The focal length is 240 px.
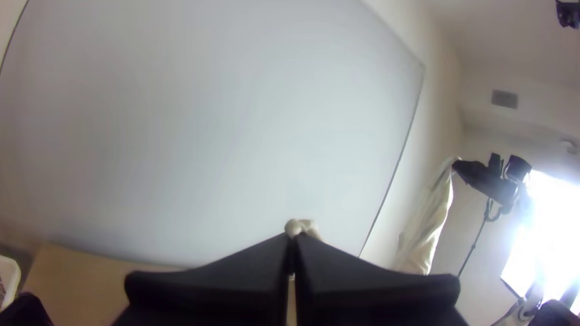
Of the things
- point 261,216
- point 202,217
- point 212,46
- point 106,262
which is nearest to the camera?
point 106,262

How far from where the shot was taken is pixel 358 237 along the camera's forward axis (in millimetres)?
1264

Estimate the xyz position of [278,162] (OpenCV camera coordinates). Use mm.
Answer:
(-41, -3, 884)

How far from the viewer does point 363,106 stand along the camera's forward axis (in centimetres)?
102.4

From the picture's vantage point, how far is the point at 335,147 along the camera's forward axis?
3.286ft

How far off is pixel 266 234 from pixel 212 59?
68.1 cm

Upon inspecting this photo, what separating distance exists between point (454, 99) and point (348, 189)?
122.8cm

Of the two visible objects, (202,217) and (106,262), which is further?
(202,217)

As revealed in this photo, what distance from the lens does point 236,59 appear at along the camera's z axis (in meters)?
0.71

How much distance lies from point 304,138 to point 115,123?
0.66 metres

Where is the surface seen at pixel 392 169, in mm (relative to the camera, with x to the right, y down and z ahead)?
(566, 30, 1258)

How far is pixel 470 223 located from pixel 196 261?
198.6cm

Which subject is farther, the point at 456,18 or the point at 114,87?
the point at 456,18

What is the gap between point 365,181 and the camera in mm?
1162

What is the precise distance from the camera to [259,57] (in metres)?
0.74

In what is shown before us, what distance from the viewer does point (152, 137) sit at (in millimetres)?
638

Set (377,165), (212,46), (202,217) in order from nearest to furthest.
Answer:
(212,46)
(202,217)
(377,165)

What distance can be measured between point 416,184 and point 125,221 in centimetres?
161.2

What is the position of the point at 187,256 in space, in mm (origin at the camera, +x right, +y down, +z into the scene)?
(-377, 338, 785)

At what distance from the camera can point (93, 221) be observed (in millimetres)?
575

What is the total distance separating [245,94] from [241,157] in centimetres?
21.1

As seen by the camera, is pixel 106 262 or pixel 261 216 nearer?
pixel 106 262

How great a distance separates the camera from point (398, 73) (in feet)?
3.59
